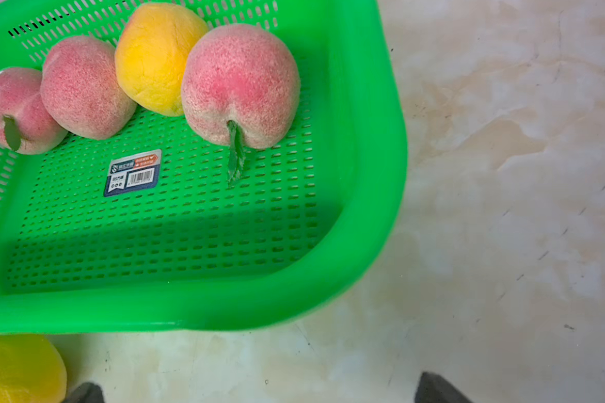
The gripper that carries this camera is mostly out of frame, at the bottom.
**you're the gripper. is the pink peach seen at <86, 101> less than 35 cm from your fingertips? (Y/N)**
Y

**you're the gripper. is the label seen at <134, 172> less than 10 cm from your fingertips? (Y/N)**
N

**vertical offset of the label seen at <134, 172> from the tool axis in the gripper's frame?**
down 2.3 cm

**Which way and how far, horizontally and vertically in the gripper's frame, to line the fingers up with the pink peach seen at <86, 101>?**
left 14.0 cm; up 3.2 cm

